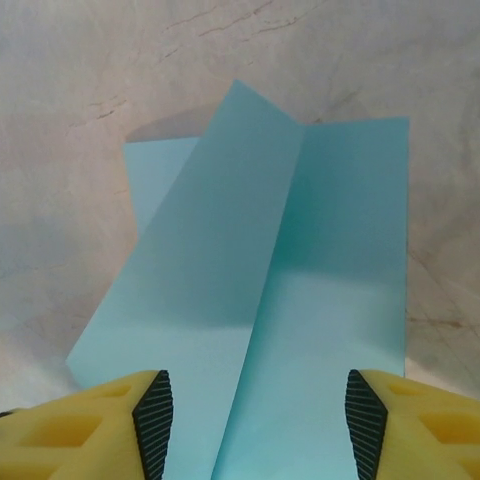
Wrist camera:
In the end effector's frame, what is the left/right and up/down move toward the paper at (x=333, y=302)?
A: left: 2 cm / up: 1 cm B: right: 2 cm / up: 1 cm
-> B
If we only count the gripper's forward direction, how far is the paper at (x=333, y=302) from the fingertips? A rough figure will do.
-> 2 cm
